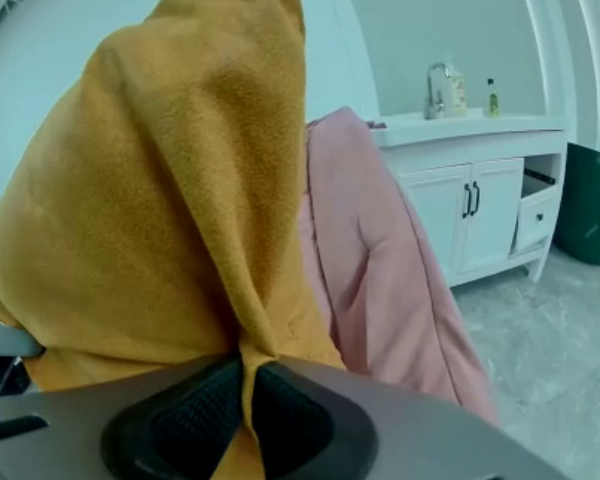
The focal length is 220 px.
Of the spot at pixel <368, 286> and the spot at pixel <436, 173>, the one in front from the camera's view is the spot at pixel <368, 286>.
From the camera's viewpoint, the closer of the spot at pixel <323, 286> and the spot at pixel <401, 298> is the spot at pixel <401, 298>.
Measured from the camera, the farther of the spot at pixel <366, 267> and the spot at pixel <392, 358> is the spot at pixel <366, 267>.
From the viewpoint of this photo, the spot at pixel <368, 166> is 40.6 centimeters away.
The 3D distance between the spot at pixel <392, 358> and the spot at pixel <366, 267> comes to 14.1 centimeters.
